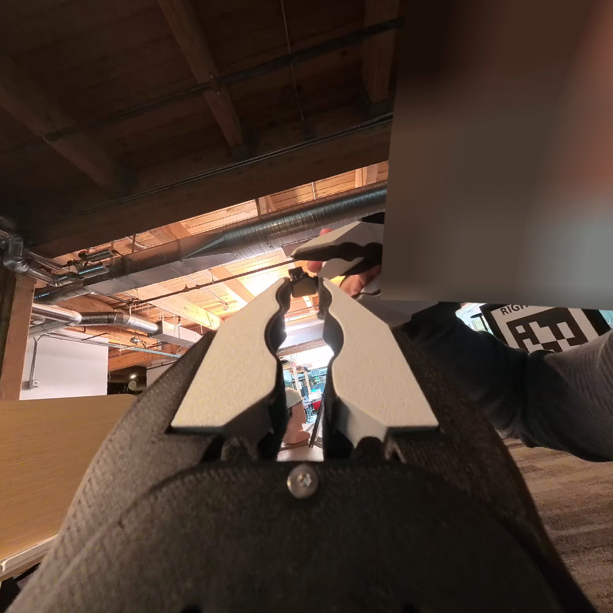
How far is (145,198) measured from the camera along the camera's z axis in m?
2.47

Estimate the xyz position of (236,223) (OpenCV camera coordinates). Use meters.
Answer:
(-0.732, -0.862, 2.685)

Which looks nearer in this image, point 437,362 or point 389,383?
point 389,383

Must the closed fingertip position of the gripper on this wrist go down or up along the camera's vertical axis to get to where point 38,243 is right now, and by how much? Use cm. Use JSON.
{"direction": "up", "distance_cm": 59.9}

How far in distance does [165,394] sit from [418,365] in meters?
0.07

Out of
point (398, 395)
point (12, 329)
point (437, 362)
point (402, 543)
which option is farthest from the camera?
point (12, 329)

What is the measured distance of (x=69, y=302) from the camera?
4.15 m

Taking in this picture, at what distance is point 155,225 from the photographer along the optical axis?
2567 millimetres

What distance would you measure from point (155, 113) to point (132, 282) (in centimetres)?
171.7

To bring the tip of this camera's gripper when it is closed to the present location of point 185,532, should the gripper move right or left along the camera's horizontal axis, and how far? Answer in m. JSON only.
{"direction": "left", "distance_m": 0.021}

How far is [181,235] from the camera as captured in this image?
3.38 m

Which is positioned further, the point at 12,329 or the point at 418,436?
the point at 12,329

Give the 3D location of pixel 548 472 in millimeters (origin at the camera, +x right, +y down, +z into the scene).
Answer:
(1964, 1346, 2083)

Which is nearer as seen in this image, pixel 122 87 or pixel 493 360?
pixel 493 360

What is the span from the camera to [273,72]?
2.07 metres

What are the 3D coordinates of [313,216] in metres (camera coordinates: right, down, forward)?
(0.067, -0.922, 2.630)

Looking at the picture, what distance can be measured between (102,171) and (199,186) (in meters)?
0.80

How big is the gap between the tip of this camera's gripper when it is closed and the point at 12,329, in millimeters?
3423

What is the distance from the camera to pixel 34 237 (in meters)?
2.52

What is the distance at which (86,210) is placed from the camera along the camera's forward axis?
249.9 cm

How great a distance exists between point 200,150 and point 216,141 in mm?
193

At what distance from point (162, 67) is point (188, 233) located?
1901 millimetres

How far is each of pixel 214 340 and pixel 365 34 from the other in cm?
229.5

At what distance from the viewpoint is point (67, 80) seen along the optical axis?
1.84 meters

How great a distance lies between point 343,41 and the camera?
1.60 metres

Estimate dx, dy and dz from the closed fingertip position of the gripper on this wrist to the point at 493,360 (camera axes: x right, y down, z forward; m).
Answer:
(0.229, 0.082, 0.163)

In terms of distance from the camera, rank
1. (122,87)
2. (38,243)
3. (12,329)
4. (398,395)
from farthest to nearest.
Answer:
(38,243) → (12,329) → (122,87) → (398,395)
